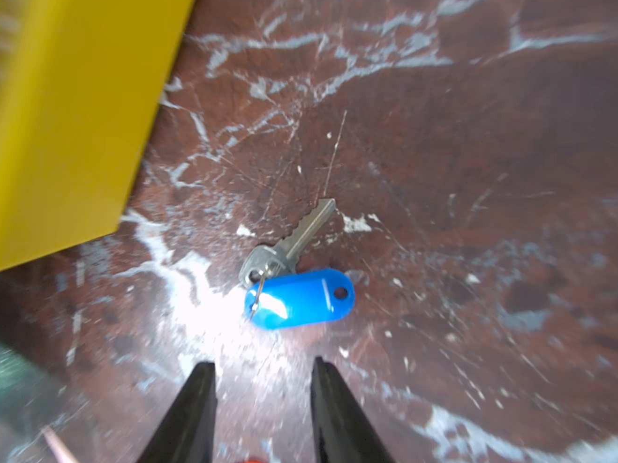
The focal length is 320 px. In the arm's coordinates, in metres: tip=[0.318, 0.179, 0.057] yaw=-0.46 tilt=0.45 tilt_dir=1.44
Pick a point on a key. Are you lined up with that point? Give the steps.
Key: pixel (270, 262)
Going straight down, the gripper lands at: (278, 318)
Gap right in the image ≈ -0.004 m
Gap up in the image ≈ 0.020 m
Image right, in the arm's axes = (cos(yaw), sin(yaw)) = (cos(-0.46), sin(-0.46)) = (0.896, -0.444)
Image up, in the arm's axes = (-sin(yaw), cos(yaw)) = (0.444, 0.896)
Move = gap right · image right + gap up · image up = -0.004 · (0.896, -0.444) + 0.020 · (0.444, 0.896) = (0.005, 0.020) m
Target = tip + move = (0.318, 0.179) + (0.005, 0.020) = (0.323, 0.199) m
Distance to move = √(0.005² + 0.020²) = 0.021 m
Lined up (within 0.02 m)? 0.021 ≥ 0.02, so no
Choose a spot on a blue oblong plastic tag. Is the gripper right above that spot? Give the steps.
Blue oblong plastic tag: pixel (302, 299)
Going straight down, the gripper lands at: (278, 318)
Gap right in the image ≈ 0.010 m
Gap up in the image ≈ 0.007 m
Image right, in the arm's axes = (cos(yaw), sin(yaw)) = (cos(-0.46), sin(-0.46)) = (0.896, -0.444)
Image up, in the arm's axes = (-sin(yaw), cos(yaw)) = (0.444, 0.896)
Move = gap right · image right + gap up · image up = 0.010 · (0.896, -0.444) + 0.007 · (0.444, 0.896) = (0.012, 0.002) m
Target = tip + move = (0.318, 0.179) + (0.012, 0.002) = (0.330, 0.181) m
Distance to move = √(0.012² + 0.002²) = 0.012 m
Lined up (within 0.02 m)? 0.012 < 0.02, so yes
